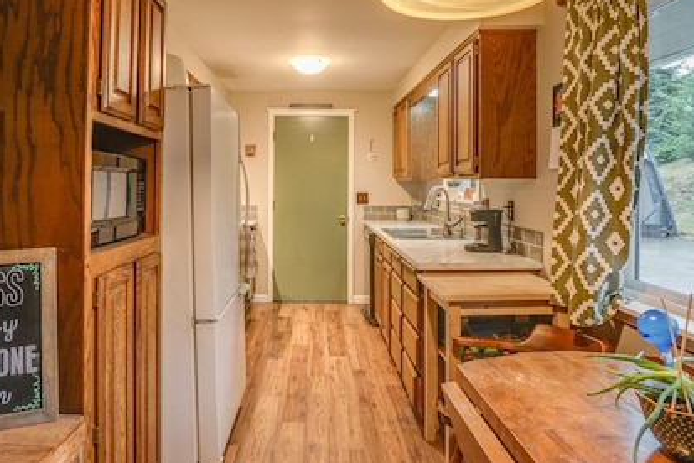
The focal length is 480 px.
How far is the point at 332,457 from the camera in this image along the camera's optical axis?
2448 millimetres

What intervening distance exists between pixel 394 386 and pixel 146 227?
1.99 metres

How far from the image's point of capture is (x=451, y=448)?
2.20m

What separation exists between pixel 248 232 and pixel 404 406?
1.99 meters

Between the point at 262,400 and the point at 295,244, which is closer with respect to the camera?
the point at 262,400

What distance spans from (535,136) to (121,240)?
81.5 inches

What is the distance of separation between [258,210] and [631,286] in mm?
3821

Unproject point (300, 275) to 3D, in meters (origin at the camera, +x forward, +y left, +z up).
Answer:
(5.24, 0.51, -0.46)

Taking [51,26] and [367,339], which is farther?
[367,339]

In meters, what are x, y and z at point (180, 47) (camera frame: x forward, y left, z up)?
(3.25, 1.19, 1.31)

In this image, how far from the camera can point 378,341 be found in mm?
4115

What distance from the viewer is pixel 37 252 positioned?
1191 millimetres

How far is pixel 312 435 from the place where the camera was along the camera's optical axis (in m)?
2.64

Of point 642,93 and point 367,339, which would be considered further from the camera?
point 367,339

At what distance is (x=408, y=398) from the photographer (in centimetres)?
306

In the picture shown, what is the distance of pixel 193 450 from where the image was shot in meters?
2.19

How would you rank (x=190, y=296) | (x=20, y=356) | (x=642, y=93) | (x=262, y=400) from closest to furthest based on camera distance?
(x=20, y=356), (x=642, y=93), (x=190, y=296), (x=262, y=400)

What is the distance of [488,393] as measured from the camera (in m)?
1.29

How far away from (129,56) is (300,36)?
199 cm

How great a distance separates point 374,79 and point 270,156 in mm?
1370

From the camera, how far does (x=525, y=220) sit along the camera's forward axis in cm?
269

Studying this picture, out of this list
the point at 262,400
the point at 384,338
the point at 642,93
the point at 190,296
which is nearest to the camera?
the point at 642,93

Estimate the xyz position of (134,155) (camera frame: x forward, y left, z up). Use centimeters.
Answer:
(192, 88, 32)
